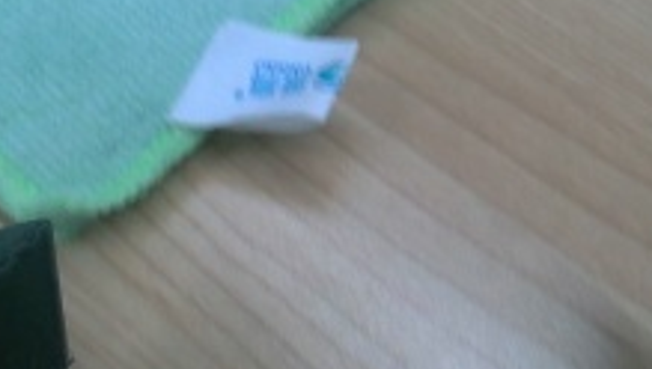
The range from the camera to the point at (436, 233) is 11.8 centimetres.
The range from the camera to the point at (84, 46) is 13.4 centimetres.
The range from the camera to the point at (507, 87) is 13.3 centimetres.
